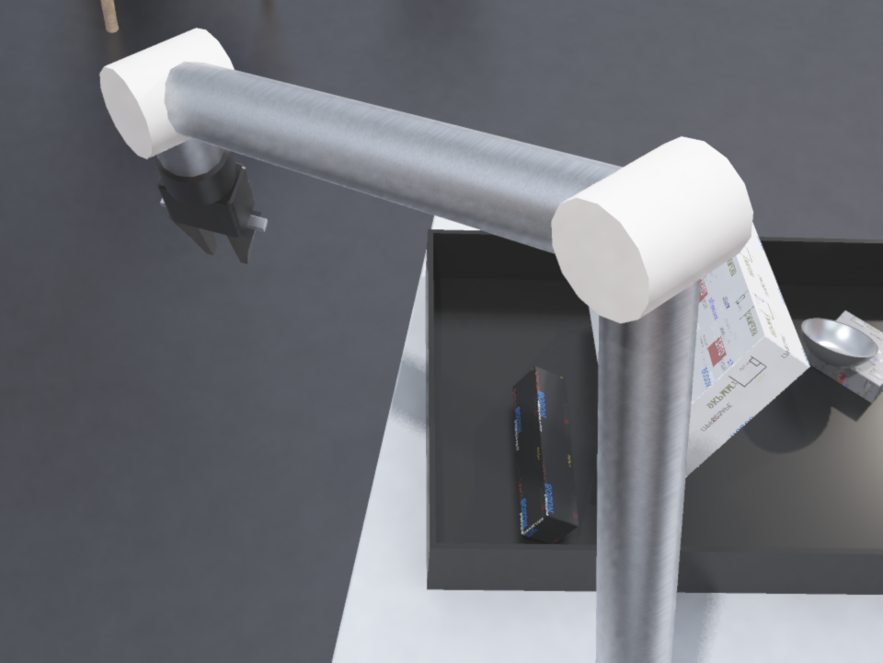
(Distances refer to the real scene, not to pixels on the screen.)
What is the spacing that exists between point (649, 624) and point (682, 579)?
422 millimetres

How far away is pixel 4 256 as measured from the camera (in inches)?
97.77

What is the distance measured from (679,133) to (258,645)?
149.0 cm

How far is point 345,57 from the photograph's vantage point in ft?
9.621

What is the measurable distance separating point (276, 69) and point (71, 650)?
1449mm

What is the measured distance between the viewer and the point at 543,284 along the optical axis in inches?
56.71

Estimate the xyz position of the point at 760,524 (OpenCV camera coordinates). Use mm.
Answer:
(313, 189, 1246)

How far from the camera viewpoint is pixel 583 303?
1.425 metres

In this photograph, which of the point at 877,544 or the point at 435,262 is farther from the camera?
the point at 435,262

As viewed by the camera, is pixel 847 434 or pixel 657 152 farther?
pixel 847 434

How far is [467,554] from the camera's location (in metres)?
1.139

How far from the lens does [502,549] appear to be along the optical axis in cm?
113.3

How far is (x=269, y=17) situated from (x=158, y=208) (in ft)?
2.231

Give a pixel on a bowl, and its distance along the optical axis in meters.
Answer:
(837, 343), 1.359 meters

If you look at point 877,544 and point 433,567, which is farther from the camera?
point 877,544

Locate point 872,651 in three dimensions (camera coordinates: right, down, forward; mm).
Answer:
(396, 294, 1166)

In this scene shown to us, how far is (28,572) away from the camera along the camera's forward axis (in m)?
2.041

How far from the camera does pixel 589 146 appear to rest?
276.8 cm
